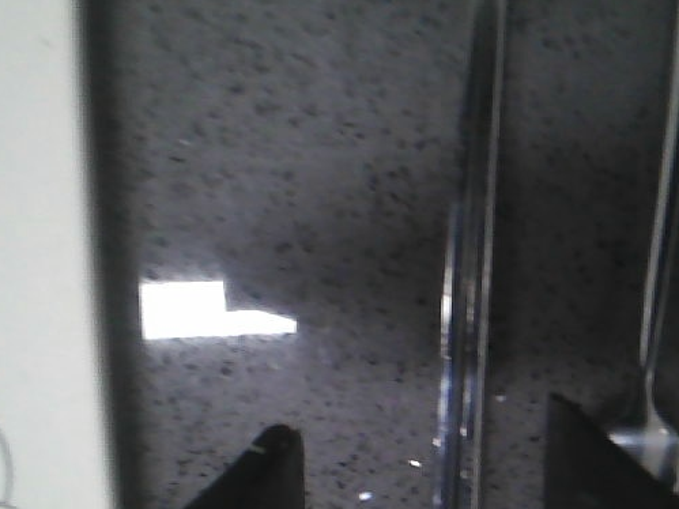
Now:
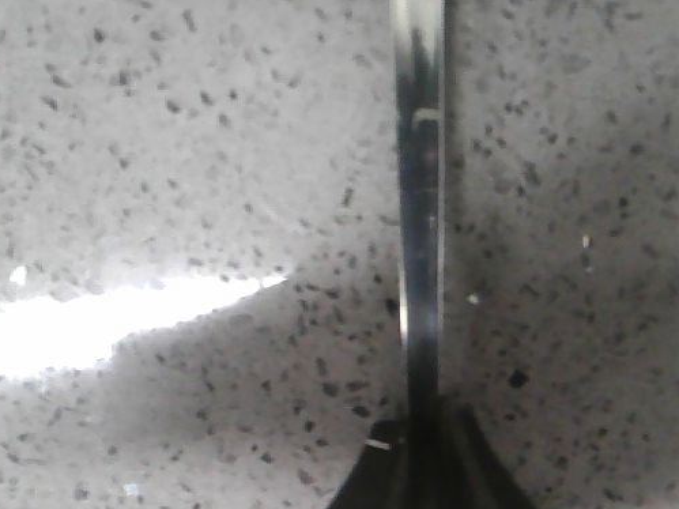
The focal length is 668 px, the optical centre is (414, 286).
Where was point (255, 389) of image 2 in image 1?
[551, 239]
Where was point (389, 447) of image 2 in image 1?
on the gripper
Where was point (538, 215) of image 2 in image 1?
out of view
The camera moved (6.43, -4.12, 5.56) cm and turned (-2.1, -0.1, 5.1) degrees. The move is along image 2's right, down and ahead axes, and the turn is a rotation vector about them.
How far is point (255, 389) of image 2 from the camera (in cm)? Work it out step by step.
In image 1: (551, 239)
Lens distortion: small
With the camera's turn undone = (551, 239) rotated by (2.1, 0.1, -5.1) degrees = (547, 202)
Disparity in x = 547 - 255 = 292 px
Pixels from centre = 547 - 414 = 133 px
Depth = (focal length · move right - pixels from centre · move ahead) / disparity = (668 · 6.43 - 133 · 5.56) / 292 = (4295.24 - 739.48) / 292 = 3555.76 / 292 = 12.2 cm
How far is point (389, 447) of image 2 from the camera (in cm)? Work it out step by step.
In image 1: it moves with the camera, so can't triangulate
Depth ≈ 10.0 cm
